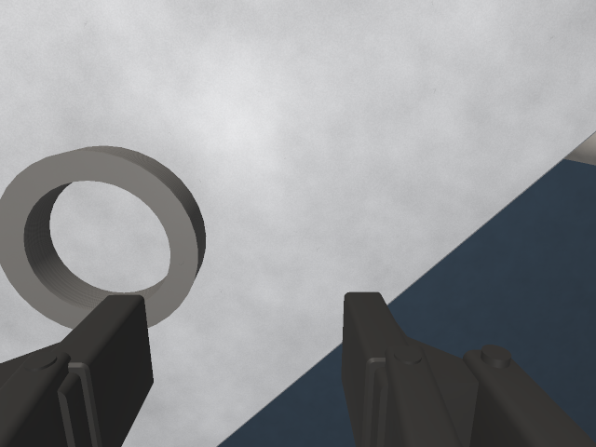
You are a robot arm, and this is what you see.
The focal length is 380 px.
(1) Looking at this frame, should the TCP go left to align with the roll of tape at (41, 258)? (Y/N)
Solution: Y
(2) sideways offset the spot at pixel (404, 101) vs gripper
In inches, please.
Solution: Close to 3.0 in to the right.
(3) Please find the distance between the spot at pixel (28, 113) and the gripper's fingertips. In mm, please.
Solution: My estimate: 193 mm.
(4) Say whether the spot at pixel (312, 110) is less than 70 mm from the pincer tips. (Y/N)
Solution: N
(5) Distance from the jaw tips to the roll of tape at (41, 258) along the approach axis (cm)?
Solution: That'd be 12.3 cm.
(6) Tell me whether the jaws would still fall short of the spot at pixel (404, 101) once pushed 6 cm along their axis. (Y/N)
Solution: Y
